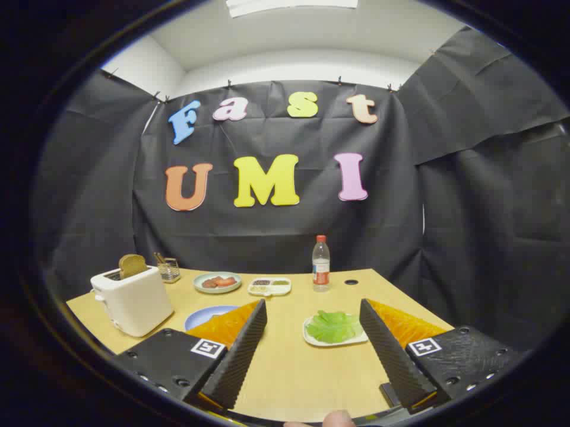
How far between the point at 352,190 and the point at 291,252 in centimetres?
50.2

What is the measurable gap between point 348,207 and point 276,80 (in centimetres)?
110.3

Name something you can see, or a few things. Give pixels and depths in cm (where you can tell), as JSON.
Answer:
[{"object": "small white tray", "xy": [313, 341], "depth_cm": 31.6}, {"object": "white toaster", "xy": [132, 299]}, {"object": "wooden table", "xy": [302, 367]}, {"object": "small wire holder", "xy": [169, 268]}, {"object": "white divided dish", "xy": [269, 286], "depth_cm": 67.2}, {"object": "leafy greens", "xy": [334, 325], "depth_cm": 35.4}]

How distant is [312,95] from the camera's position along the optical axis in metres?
0.99

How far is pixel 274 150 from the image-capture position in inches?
39.93

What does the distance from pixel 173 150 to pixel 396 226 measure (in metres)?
1.47

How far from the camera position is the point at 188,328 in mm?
321

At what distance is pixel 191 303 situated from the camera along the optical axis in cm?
51.4

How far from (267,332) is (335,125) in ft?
3.80

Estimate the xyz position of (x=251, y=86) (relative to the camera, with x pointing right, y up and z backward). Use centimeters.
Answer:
(-28.3, 98.5, -100.7)

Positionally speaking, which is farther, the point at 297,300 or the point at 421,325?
the point at 297,300

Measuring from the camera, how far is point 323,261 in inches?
24.47

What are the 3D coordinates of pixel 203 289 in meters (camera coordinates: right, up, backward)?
(-0.315, -0.311, -0.607)

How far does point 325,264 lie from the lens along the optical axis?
622 mm

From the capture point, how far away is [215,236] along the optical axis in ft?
3.30

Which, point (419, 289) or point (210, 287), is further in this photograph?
point (419, 289)

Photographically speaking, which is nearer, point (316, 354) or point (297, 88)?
point (316, 354)

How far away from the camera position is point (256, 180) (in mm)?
1021
